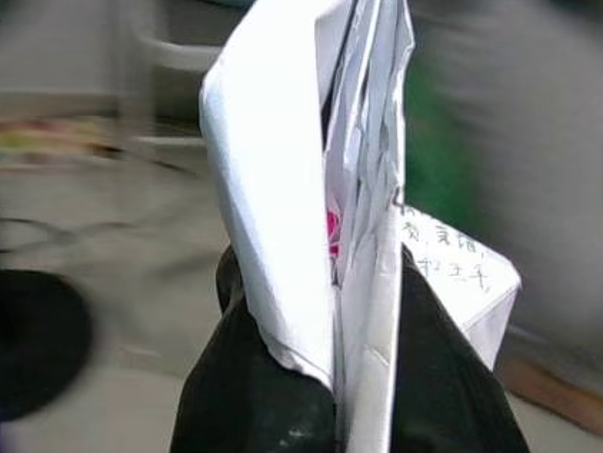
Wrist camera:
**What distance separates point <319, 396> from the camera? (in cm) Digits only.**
5.8

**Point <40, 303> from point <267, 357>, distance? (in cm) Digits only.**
96.5

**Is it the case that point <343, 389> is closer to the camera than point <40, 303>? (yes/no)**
yes

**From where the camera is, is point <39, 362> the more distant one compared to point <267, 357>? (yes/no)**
yes

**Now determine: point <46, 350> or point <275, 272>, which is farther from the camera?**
point <46, 350>

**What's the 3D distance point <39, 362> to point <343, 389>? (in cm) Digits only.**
90.4

